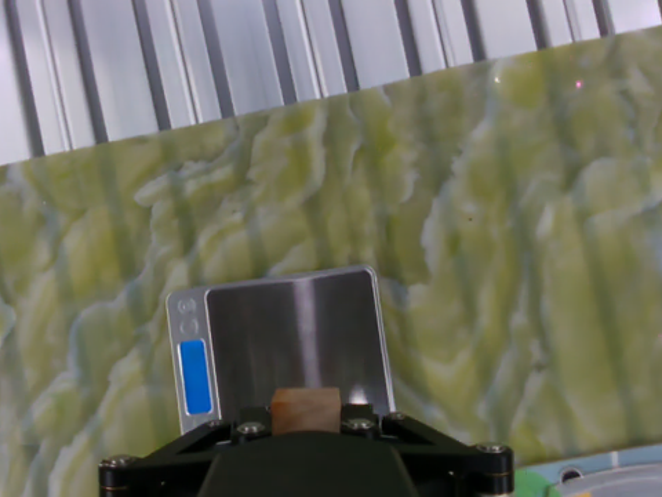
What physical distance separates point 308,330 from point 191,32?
19.6cm

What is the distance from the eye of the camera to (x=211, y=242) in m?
0.38

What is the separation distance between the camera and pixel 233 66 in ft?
1.25

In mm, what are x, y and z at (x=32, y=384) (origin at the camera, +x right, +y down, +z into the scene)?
(-179, 82, 369)

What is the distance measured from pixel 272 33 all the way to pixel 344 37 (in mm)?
44

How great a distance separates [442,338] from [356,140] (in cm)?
13.1

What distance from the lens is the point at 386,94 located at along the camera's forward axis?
38.2 centimetres

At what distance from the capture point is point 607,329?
378mm

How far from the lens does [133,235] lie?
14.74 inches

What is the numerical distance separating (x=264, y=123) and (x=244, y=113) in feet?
0.04

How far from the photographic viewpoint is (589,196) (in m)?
0.38

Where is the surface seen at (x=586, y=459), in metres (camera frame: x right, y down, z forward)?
(0.150, 0.124, 0.371)

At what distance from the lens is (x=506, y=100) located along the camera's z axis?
38.3cm

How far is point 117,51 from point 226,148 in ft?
0.29

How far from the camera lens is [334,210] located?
1.240 feet

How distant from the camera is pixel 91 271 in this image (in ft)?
1.22

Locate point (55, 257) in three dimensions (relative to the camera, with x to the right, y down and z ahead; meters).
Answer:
(-0.167, 0.005, 0.373)

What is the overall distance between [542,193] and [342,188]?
0.12m
